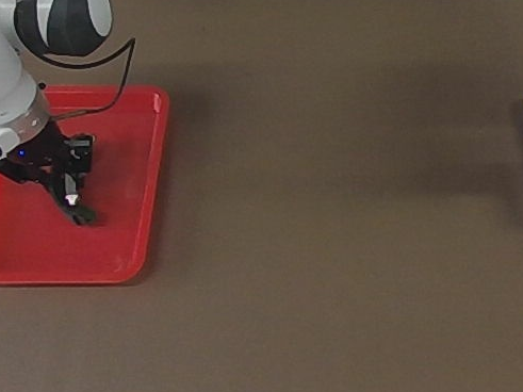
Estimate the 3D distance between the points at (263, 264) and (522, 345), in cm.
36.6
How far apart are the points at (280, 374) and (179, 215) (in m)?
0.275
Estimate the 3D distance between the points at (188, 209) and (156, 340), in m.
0.193
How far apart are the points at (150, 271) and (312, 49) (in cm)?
47.1
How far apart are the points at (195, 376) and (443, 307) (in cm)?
34.1
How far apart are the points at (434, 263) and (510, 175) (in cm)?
19.8
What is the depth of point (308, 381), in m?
0.837
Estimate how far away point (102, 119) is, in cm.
105.9
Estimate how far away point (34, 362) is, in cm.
84.3
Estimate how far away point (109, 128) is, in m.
1.052
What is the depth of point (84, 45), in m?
0.776
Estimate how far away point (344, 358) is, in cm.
85.4
